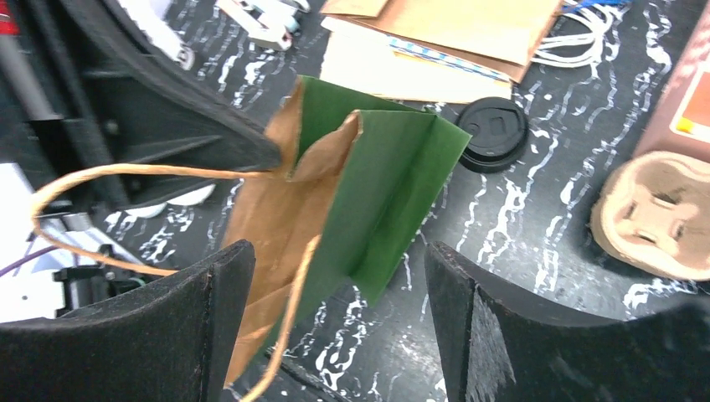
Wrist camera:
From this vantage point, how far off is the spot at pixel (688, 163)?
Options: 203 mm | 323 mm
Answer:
323 mm
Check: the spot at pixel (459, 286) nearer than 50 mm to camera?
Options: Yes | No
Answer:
No
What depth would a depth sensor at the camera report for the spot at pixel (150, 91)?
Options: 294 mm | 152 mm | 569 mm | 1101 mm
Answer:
152 mm
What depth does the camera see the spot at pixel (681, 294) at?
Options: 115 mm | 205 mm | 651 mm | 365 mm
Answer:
365 mm
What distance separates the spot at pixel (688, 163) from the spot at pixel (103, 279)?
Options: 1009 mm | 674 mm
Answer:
674 mm
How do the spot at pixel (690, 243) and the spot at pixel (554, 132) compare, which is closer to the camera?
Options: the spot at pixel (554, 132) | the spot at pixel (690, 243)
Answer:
the spot at pixel (690, 243)
